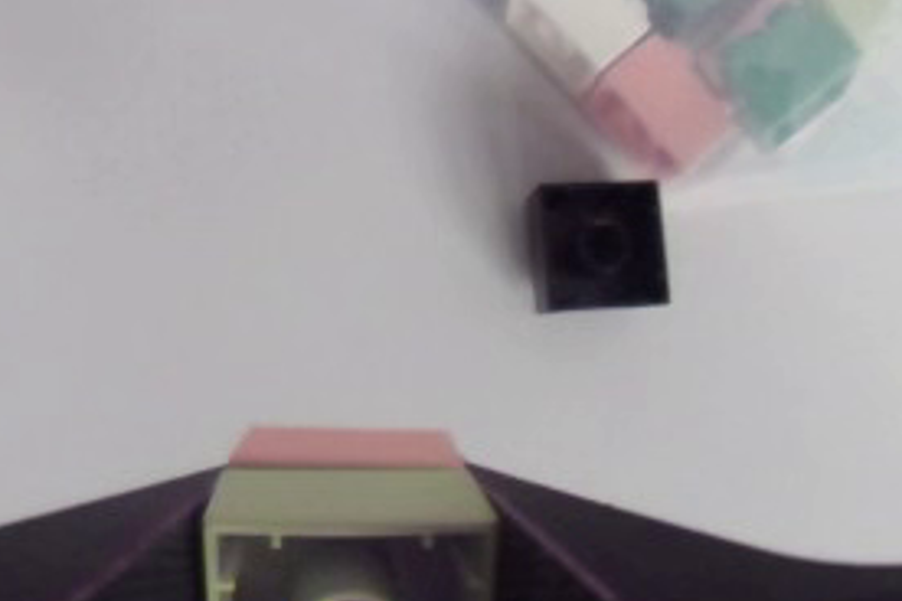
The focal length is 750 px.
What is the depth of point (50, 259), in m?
0.205
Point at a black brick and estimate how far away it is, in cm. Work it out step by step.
Location: (599, 246)
Edges: (593, 184), (602, 308)
Size in pixels = sqrt((602 - 593)**2 + (308 - 184)**2) = 124 px
Actual size ~ 3.1 cm
Depth = focal length * actual size / size in pixels = 750 * 3.1 / 124 = 18.8 cm
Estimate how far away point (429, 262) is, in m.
0.199
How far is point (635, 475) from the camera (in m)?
0.191
